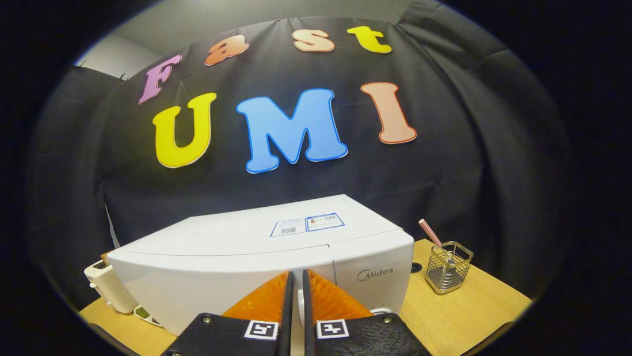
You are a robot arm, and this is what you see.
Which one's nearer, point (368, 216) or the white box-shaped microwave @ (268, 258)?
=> the white box-shaped microwave @ (268, 258)
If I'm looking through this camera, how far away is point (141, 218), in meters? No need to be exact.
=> ~0.52 meters
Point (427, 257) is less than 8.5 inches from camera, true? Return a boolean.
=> false
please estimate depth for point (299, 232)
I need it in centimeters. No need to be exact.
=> ~19 centimeters
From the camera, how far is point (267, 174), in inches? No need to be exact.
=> ~23 inches
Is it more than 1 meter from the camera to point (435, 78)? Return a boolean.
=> false
